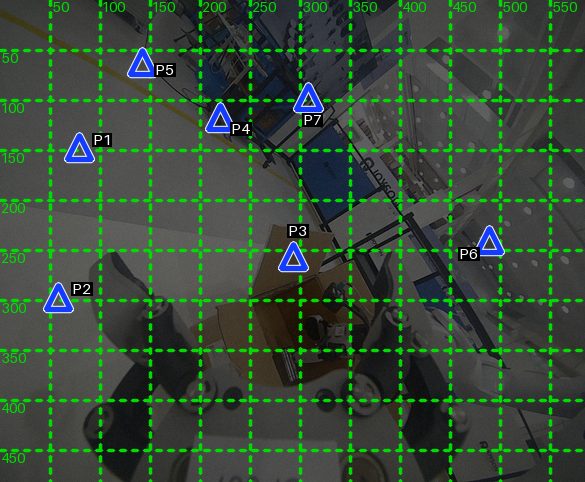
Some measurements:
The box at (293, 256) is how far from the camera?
0.41 m
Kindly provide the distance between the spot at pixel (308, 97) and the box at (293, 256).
3.23 m
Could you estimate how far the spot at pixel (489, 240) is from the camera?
5.48 m
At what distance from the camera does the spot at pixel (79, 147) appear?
1.13 m
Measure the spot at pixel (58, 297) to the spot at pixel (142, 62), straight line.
2.74 m
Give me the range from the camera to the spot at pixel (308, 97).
2.89 m
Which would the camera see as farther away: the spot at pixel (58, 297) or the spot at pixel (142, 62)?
the spot at pixel (142, 62)
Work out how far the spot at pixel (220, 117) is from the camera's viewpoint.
2.48 m
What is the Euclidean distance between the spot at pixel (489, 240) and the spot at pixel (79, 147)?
7.97 m
